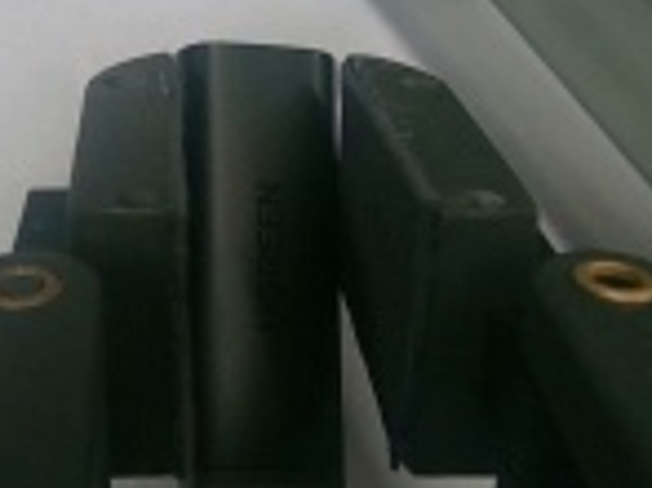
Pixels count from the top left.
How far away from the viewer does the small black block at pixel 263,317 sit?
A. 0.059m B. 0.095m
B.

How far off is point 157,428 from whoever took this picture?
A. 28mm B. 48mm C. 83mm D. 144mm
C.

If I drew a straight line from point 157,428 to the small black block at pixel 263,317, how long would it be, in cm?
1.7cm

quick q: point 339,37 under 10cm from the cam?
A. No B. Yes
A.

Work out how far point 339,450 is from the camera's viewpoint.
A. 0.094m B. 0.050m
A.

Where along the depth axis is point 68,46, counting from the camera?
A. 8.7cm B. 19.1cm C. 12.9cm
C.

